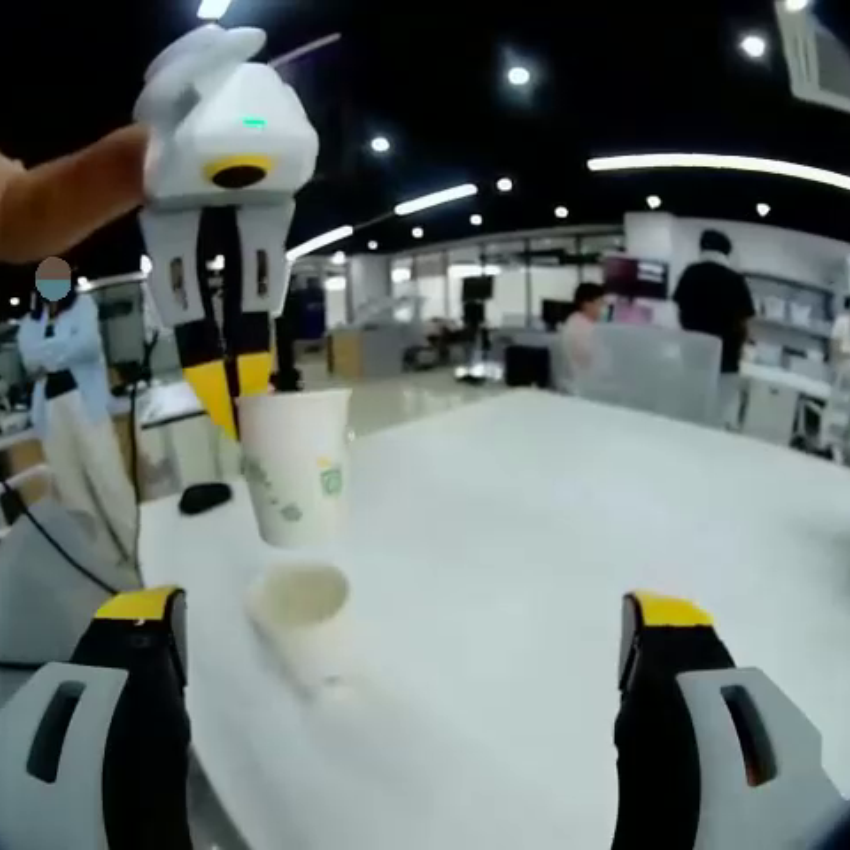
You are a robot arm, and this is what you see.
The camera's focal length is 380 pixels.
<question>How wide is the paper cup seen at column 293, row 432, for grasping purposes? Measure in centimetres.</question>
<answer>5.6cm.</answer>
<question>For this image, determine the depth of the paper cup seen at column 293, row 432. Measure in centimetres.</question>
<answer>18.0cm.</answer>
